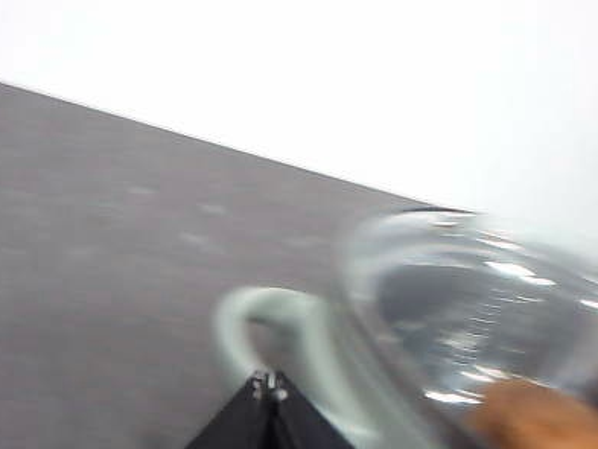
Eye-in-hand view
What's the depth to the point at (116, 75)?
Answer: Roughly 746 millimeters
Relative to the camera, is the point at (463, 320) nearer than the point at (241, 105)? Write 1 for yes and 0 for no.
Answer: 1
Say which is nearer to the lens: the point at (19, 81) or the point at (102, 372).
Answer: The point at (102, 372)
